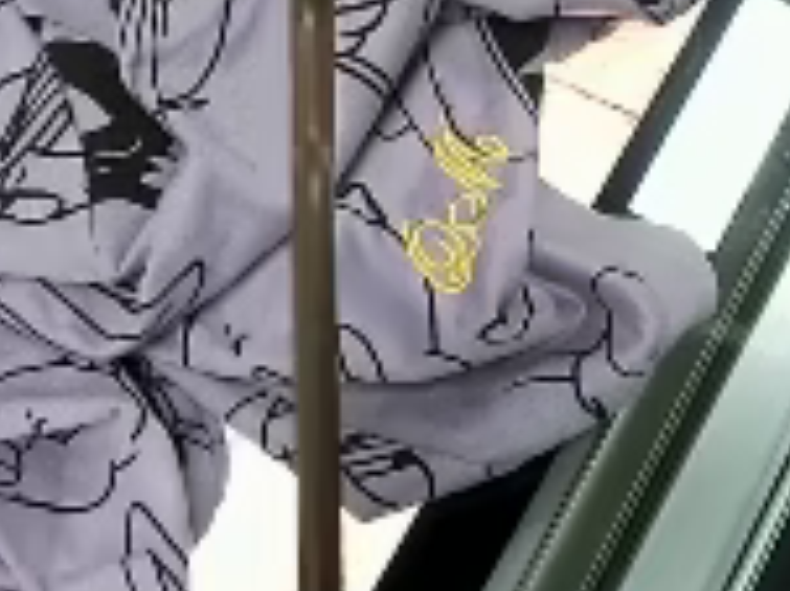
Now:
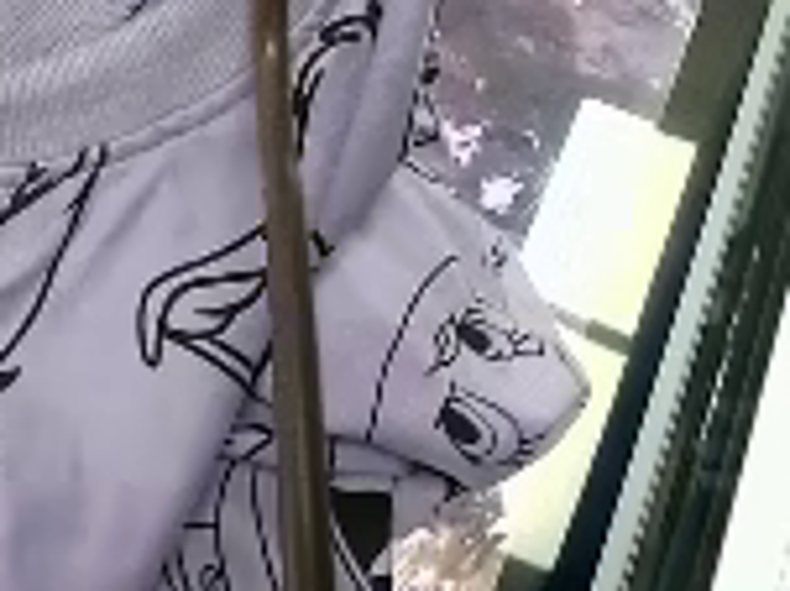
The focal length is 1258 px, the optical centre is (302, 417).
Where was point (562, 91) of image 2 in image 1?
out of view
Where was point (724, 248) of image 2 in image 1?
out of view
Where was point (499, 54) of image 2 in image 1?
out of view
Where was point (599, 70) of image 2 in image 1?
out of view
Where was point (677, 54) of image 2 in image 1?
out of view
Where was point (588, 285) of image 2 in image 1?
out of view
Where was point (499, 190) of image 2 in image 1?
out of view
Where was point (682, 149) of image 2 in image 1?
out of view
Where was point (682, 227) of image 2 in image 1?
out of view
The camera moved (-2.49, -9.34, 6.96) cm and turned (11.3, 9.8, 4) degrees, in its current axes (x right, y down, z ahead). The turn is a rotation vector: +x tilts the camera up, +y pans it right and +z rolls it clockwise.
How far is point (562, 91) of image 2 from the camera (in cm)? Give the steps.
Match in image 1: out of view, so can't triangulate
Estimated depth ≈ 54.2 cm
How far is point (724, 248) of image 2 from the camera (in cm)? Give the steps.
Match in image 1: out of view, so can't triangulate
Estimated depth ≈ 51.4 cm
